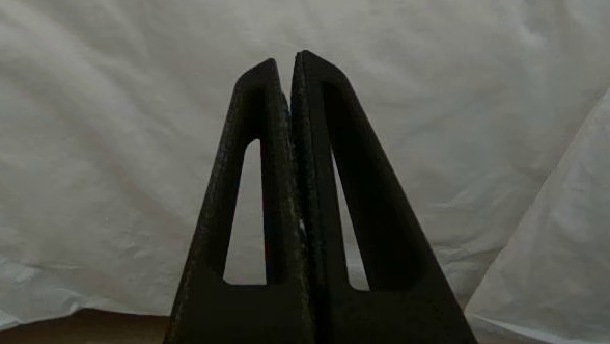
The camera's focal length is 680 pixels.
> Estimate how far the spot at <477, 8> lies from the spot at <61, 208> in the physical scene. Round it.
~0.37 m.
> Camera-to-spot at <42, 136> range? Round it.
~0.52 m.
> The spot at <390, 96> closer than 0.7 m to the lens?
Yes.
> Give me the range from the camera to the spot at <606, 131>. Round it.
~0.49 m.
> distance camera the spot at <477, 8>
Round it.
~0.51 m.
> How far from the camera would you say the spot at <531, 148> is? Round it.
~0.57 m.
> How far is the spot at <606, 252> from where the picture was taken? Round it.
~0.53 m.
